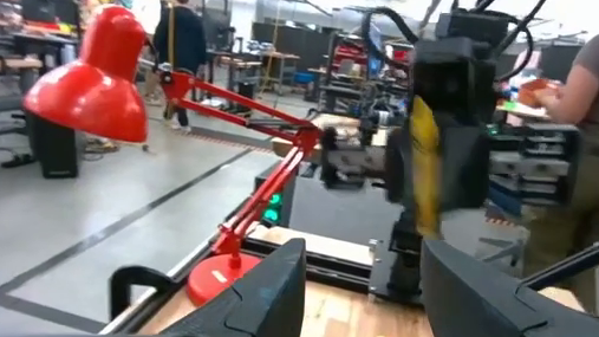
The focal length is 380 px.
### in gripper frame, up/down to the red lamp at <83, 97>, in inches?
0.5 inches up

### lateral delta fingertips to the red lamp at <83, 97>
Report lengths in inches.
10.6 inches to the left

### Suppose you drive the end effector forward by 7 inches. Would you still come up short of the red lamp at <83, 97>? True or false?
true

